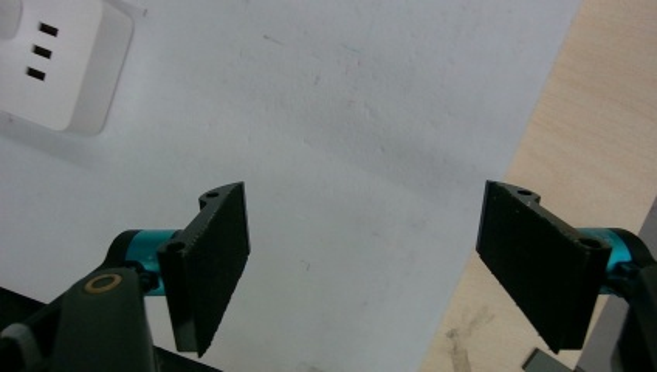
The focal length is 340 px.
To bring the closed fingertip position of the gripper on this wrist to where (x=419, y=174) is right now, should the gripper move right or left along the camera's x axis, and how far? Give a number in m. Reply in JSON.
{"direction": "right", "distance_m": 0.054}

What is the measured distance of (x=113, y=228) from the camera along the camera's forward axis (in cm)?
24.2

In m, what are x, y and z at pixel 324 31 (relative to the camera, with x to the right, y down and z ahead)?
(-0.002, -0.103, 0.225)

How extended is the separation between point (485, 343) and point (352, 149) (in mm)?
175

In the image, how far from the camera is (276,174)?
0.23m

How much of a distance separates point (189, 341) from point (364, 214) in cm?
17.3

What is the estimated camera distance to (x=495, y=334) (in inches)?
9.79

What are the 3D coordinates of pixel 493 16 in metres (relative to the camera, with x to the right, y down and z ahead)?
(0.109, -0.112, 0.221)

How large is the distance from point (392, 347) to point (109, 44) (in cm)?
28.1

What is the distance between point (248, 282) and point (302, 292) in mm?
40

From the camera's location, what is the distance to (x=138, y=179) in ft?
0.78

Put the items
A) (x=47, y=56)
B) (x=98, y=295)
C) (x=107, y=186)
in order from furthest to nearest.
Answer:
(x=107, y=186) → (x=47, y=56) → (x=98, y=295)

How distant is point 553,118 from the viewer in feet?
0.77

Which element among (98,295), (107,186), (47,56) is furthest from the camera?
(107,186)

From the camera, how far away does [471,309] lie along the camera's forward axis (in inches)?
9.75

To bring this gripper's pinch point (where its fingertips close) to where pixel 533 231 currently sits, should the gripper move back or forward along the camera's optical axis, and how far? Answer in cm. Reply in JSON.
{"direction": "back", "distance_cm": 2.9}

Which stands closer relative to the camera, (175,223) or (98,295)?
(98,295)

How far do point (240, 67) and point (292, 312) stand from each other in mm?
176

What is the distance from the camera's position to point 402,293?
9.43 inches

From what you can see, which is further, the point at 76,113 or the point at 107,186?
the point at 107,186

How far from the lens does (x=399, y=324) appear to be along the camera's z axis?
0.24m

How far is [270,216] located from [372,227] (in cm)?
7.2

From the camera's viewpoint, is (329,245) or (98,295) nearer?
(98,295)

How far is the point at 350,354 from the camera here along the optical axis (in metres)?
0.24

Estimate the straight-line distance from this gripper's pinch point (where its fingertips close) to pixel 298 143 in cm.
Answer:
12.9

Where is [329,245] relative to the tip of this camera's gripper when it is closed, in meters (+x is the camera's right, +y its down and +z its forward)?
(-0.008, 0.036, 0.126)

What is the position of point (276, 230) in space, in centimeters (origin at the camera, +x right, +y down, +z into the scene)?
(-3.6, 3.2, 23.8)
